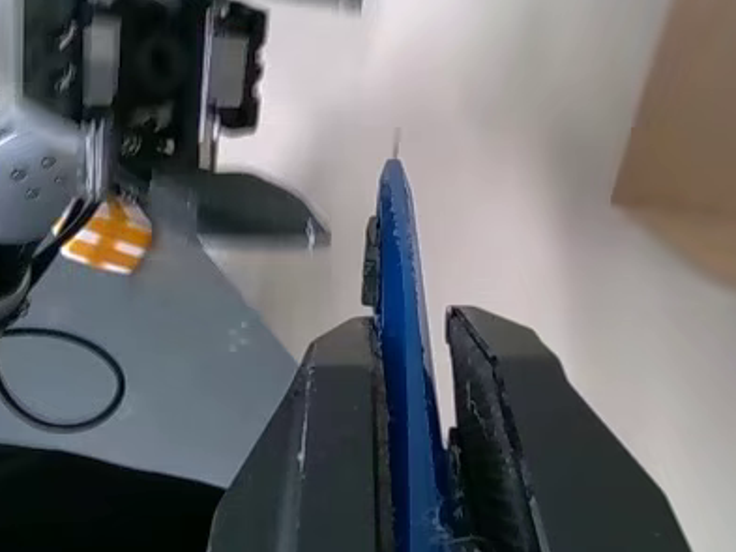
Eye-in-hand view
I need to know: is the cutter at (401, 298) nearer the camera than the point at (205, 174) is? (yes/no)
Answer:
yes
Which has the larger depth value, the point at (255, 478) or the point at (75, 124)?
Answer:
the point at (75, 124)
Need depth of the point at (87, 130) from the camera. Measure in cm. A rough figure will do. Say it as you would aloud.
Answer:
twenty centimetres
